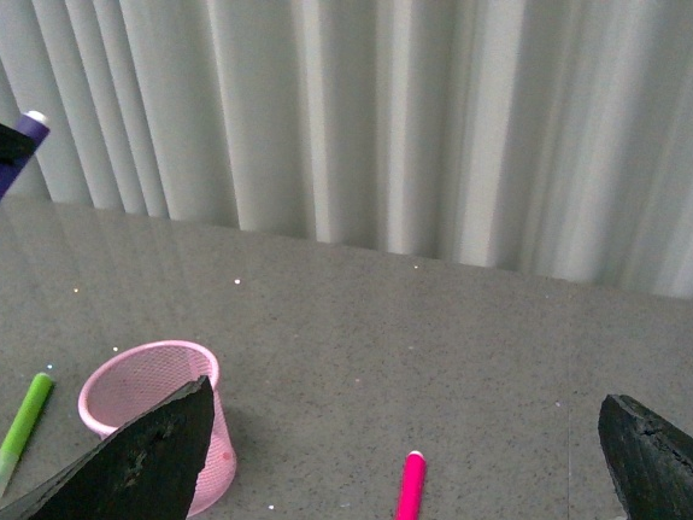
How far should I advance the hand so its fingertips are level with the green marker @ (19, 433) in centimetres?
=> About 21.4 centimeters
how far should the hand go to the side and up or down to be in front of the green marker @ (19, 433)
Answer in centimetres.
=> 30.5 centimeters left, 23.4 centimeters down
